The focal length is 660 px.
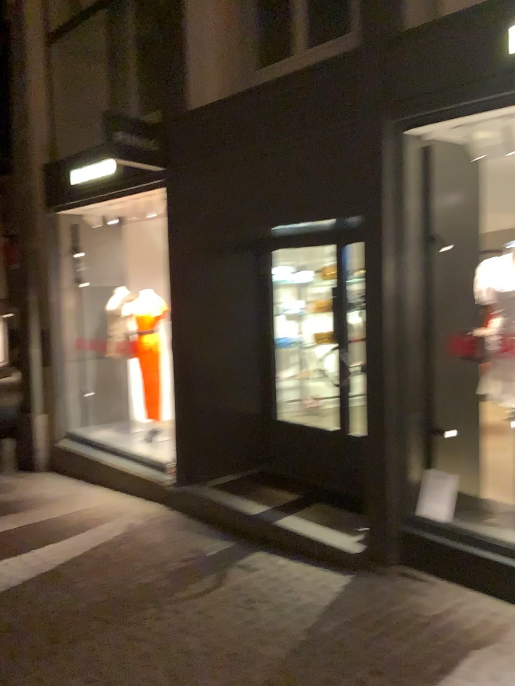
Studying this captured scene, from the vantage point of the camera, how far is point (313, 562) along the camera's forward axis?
4.42 metres

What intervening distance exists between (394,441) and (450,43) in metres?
2.39

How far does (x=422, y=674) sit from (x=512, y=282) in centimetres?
220

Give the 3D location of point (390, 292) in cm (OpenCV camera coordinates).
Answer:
(83, -32, 417)

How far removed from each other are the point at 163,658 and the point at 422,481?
193cm

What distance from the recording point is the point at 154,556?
4.73m

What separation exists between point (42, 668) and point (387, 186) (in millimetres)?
3347

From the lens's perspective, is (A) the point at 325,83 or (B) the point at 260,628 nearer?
(B) the point at 260,628

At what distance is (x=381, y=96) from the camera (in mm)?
4187

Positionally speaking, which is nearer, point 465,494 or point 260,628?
point 260,628

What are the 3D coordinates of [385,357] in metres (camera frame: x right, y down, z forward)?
(0.80, 0.09, 4.21)

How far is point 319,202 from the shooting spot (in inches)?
186

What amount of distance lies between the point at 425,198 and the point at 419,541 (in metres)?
2.18

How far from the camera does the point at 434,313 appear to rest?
4.44 metres

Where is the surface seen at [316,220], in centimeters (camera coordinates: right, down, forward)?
(43, -89, 480)

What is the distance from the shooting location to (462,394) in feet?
14.6

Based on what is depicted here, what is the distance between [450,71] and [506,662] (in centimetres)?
309

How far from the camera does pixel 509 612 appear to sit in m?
3.57

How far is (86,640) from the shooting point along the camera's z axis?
11.9ft

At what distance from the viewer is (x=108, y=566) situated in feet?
15.2
